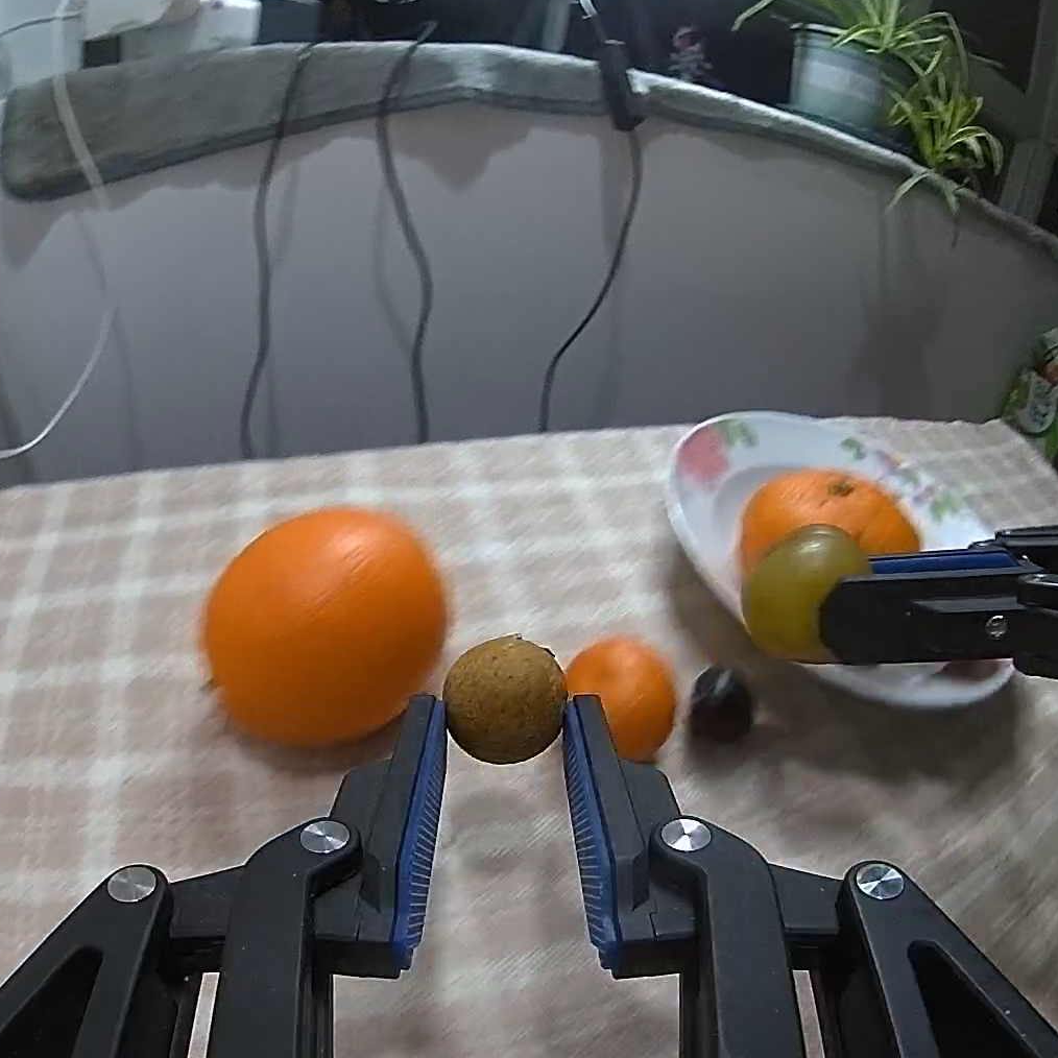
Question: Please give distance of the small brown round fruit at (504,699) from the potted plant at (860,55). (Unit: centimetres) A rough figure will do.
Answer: 68 centimetres

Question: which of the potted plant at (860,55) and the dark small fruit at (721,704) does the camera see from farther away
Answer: the potted plant

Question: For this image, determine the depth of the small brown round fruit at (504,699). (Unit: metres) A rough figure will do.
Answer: 0.12 metres

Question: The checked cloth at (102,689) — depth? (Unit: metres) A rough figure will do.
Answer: 0.18 metres

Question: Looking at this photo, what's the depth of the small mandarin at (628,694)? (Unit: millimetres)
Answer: 174 millimetres

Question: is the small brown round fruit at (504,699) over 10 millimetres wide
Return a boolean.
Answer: true

